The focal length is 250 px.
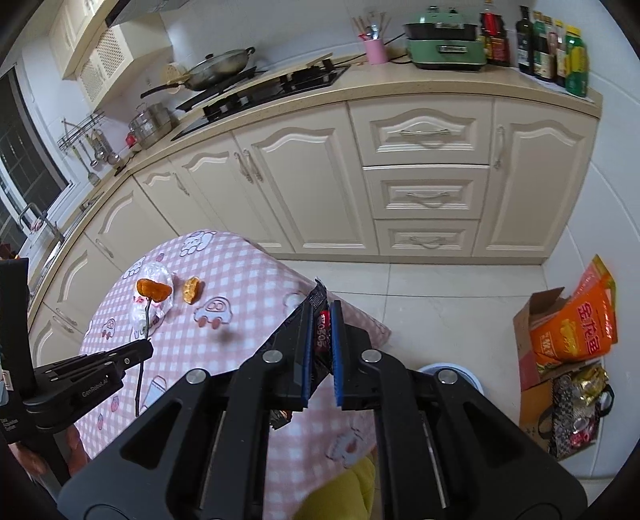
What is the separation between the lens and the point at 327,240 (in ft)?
3.508

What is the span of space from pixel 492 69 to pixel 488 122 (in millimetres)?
280

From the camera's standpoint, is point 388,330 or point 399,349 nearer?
point 388,330

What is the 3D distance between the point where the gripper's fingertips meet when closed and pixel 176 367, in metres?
0.250

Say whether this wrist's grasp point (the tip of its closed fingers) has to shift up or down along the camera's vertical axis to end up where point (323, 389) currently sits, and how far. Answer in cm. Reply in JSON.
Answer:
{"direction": "down", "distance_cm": 9.9}

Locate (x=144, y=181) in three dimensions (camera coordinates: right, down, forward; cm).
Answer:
(-96.4, -34.9, 105.5)

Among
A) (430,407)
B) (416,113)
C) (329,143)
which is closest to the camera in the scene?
(430,407)

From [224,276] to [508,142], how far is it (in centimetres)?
76.5

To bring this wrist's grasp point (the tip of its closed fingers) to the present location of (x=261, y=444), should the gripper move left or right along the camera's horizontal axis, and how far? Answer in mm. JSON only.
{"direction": "left", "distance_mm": 16}

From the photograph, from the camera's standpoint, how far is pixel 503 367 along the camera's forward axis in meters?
0.649

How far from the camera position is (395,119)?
584 millimetres

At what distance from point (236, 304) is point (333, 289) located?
2.791 ft

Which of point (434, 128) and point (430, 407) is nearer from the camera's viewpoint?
point (430, 407)

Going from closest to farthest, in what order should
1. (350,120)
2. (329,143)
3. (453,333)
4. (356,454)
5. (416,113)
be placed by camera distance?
(356,454) → (416,113) → (350,120) → (329,143) → (453,333)

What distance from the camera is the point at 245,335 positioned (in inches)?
10.08

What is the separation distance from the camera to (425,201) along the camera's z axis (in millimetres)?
764

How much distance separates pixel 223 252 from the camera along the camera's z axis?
0.361 m

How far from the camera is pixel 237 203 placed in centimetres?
102.3

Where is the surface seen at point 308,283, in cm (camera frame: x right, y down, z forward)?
(-1.8, 4.9, 32.8)

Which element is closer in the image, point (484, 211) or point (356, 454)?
point (356, 454)

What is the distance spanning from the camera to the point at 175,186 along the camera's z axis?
3.364 feet

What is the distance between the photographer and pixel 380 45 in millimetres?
702

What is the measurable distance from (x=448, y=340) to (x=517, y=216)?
530 millimetres

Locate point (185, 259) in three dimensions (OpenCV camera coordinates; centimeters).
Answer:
(-23.6, 2.4, 38.3)

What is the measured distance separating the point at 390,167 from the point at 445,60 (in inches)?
15.28

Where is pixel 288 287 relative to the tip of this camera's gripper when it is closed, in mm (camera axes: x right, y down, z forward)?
(-41, 13, 160)

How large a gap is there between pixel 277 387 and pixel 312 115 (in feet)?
2.304
